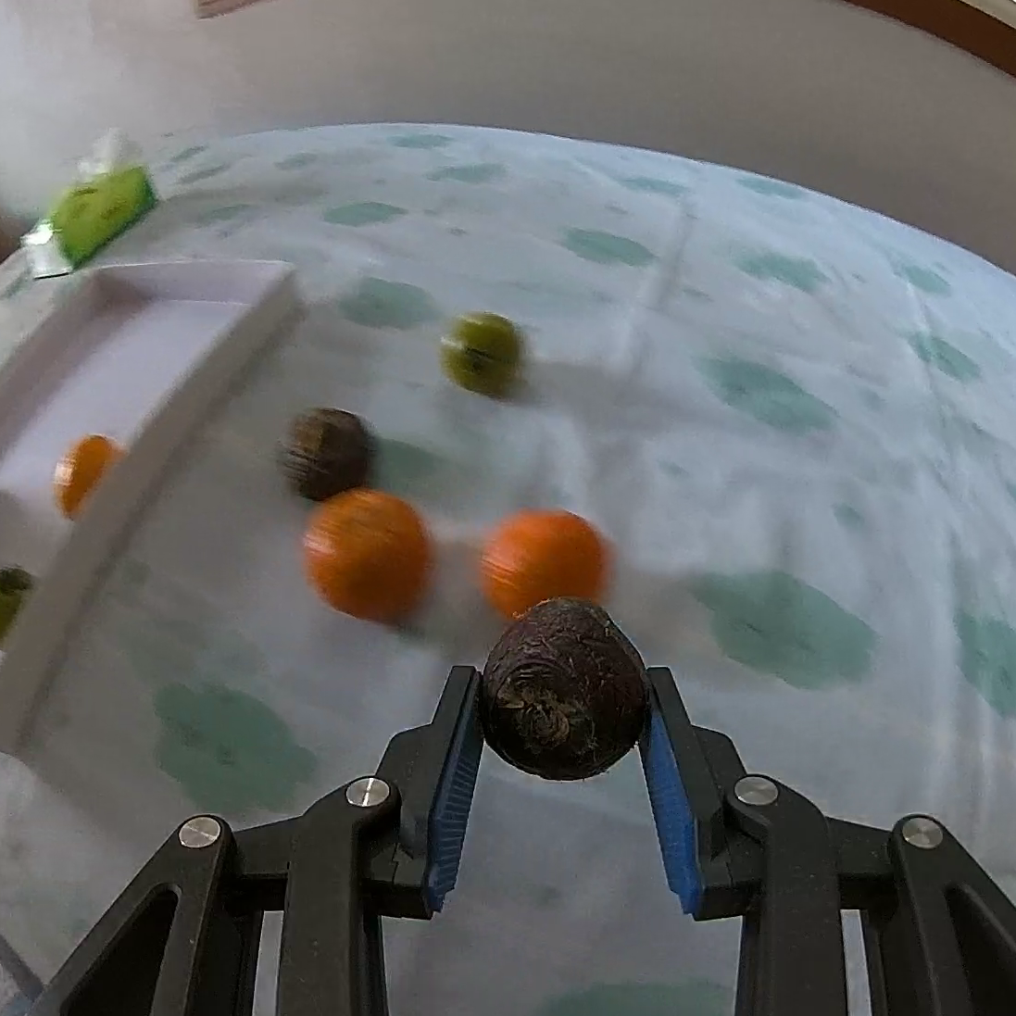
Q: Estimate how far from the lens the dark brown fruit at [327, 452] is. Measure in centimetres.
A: 20.1 cm
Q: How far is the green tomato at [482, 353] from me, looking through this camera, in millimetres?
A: 228 mm
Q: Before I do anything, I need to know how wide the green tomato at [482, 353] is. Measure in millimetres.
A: 37 mm
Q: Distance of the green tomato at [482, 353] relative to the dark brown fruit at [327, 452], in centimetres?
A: 7.6 cm
